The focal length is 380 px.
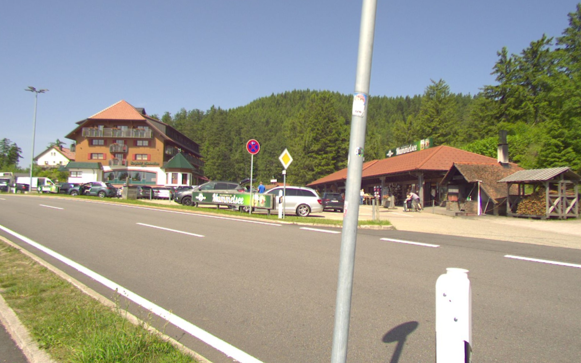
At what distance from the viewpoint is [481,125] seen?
75060 mm

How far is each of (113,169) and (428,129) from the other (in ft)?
206

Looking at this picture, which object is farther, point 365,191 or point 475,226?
point 365,191

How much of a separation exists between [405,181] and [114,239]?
31892 mm

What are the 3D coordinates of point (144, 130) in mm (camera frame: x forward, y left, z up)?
(77807, 29920, 10181)

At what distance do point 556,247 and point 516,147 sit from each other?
105ft

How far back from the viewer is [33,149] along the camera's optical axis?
128ft

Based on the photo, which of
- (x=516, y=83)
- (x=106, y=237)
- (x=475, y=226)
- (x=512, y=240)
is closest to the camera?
(x=106, y=237)

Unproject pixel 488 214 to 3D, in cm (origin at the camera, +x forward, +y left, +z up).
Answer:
(2618, -1353, -217)

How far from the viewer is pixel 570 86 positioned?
2569cm

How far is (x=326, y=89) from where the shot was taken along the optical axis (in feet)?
4.35

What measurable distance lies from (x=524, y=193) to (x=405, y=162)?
1301 cm

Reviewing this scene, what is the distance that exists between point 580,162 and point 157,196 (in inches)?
1455

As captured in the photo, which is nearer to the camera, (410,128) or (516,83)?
(516,83)

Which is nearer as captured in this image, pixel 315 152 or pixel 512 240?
pixel 512 240

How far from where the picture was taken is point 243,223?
1349cm

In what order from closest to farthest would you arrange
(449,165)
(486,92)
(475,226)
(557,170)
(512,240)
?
(512,240)
(475,226)
(557,170)
(449,165)
(486,92)

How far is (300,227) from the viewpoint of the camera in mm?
12162

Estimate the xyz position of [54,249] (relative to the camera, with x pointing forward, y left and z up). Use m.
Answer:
(8.01, 4.97, -1.39)

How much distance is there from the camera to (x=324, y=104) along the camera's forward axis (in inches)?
2912

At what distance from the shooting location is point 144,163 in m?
78.9

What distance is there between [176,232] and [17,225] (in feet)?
18.4

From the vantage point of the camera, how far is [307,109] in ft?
247
